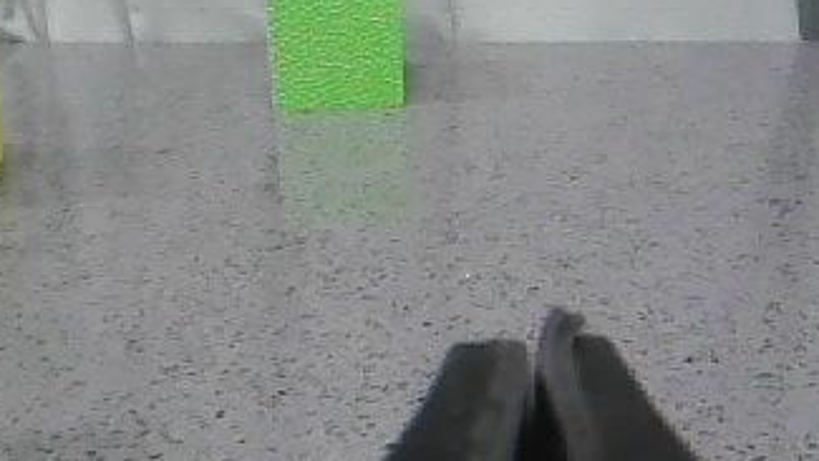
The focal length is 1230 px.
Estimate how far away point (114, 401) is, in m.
0.332
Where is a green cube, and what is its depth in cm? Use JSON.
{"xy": [333, 6], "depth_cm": 56.4}
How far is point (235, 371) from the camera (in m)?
0.346
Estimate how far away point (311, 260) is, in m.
0.418
